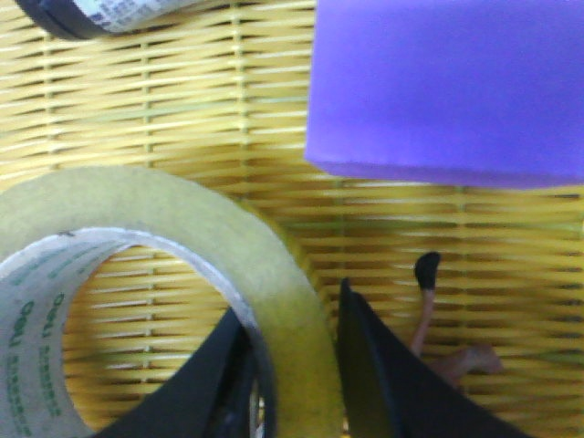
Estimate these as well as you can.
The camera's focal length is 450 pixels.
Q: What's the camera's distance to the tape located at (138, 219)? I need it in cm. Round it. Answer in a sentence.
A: In camera coordinates, the tape located at (138, 219) has a depth of 10 cm.
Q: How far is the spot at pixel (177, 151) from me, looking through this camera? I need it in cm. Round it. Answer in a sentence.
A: The range from the camera to the spot at pixel (177, 151) is 16 cm.
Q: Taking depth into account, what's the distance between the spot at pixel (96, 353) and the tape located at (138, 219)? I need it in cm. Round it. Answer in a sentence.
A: The straight-line distance between the spot at pixel (96, 353) and the tape located at (138, 219) is 8 cm.
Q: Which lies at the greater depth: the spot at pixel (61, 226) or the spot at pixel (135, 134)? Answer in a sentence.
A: Out of the spot at pixel (61, 226) and the spot at pixel (135, 134), the one further from the camera is the spot at pixel (135, 134).
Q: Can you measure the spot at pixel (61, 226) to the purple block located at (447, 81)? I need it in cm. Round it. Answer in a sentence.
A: The actual distance between the spot at pixel (61, 226) and the purple block located at (447, 81) is close to 9 cm.
